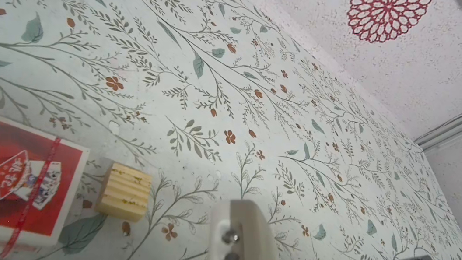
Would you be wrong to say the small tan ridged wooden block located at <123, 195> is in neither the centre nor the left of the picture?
Yes
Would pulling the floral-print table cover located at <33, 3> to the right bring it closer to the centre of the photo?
Yes
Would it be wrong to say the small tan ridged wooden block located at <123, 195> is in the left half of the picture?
No
